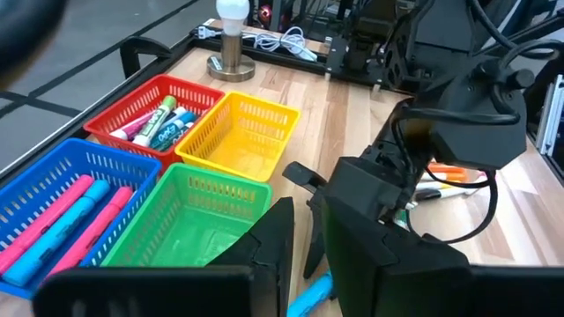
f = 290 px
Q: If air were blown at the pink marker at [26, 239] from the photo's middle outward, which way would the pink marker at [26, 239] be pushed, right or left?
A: left
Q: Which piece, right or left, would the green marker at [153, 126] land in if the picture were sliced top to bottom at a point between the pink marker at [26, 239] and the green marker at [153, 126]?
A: right
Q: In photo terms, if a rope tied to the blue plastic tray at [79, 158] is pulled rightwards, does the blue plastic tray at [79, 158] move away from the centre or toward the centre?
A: toward the centre
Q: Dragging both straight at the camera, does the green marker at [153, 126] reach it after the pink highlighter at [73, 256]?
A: yes
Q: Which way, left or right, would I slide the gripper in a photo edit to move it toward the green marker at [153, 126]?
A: left
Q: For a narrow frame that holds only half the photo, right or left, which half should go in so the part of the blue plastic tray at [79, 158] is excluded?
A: right
